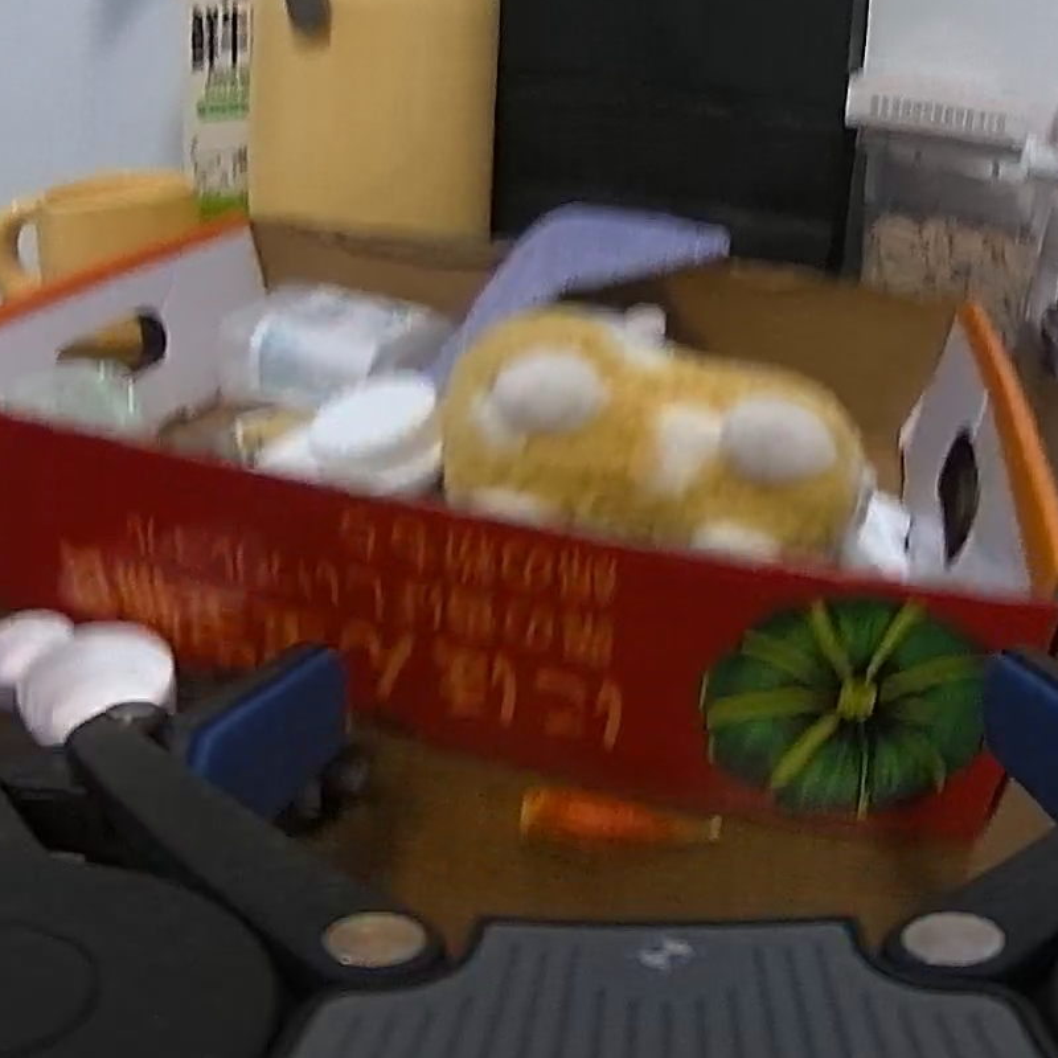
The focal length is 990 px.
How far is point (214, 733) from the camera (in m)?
0.094
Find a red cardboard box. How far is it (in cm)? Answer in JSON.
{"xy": [568, 655], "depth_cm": 19.7}
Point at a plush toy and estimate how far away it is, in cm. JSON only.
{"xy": [589, 422], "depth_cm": 21.3}
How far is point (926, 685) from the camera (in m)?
0.183
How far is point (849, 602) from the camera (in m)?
0.179
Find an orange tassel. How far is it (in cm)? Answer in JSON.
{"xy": [552, 816], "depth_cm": 19.4}
